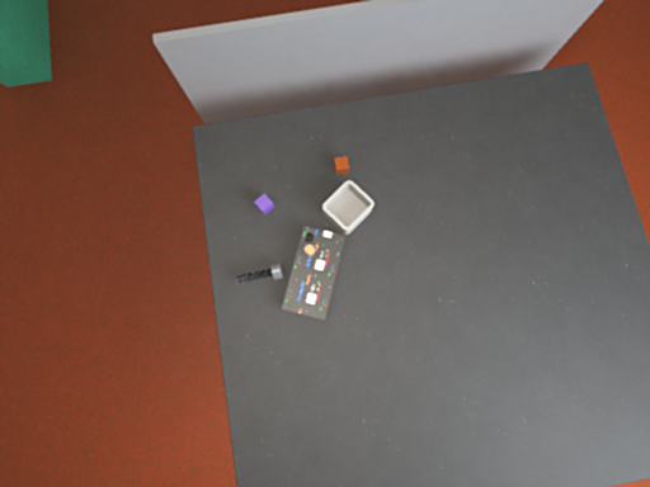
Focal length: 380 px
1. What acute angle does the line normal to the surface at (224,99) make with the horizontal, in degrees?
0°.
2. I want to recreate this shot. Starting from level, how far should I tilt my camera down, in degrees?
80°.
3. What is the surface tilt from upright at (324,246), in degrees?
90°.
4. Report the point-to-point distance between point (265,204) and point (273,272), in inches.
6.1 inches.
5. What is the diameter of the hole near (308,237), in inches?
0.9 inches.
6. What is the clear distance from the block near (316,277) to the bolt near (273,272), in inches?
0.6 inches.
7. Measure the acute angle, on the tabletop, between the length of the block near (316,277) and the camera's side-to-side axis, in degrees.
76°.
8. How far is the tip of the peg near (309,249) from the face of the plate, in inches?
1.1 inches.
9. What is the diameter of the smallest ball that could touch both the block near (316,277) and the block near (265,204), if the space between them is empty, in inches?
3.4 inches.
